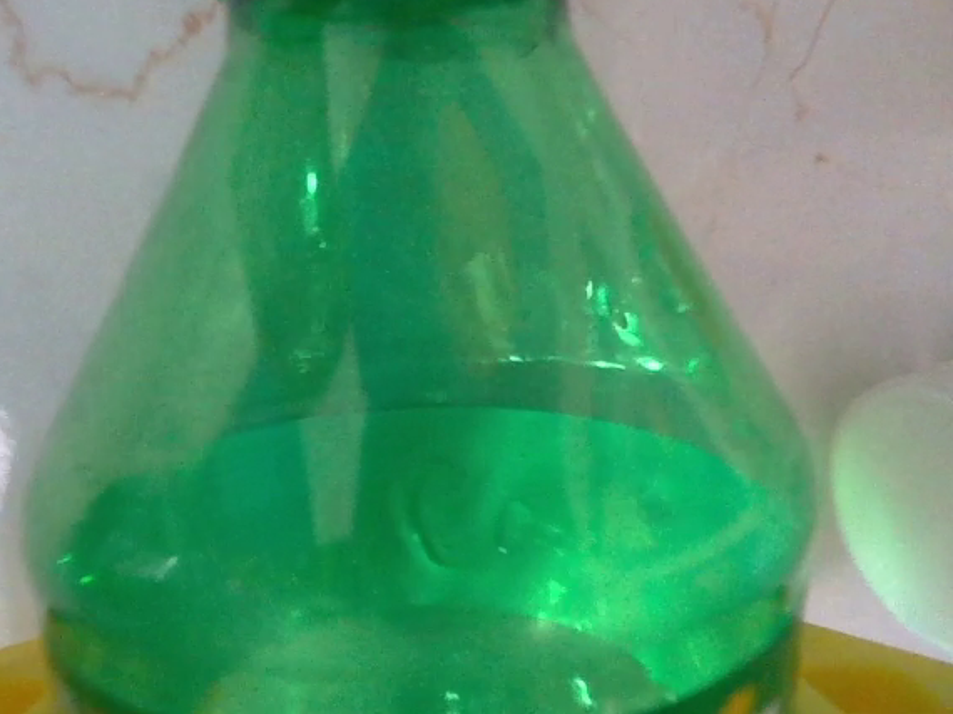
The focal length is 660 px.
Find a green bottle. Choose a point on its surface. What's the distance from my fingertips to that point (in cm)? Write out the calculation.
Where the fingertips would meet: pixel (429, 630), depth ≈ 9.4 cm
Green bottle: pixel (420, 494), depth ≈ 9.7 cm
Ahead = object depth - fingertip depth = 9.7 - 9.4 = 0.3 cm
Right of the fingertips ≈ -0.1 cm
Down from the fingertips ≈ -1.9 cm
Total distance = sqrt(ahead^2 + right^2 + down^2) = sqrt(0.3^2 + (-0.1)^2 + (-1.9)^2) = 1.9 cm
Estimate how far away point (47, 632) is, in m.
0.079
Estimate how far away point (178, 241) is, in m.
0.083
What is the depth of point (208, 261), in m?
0.084
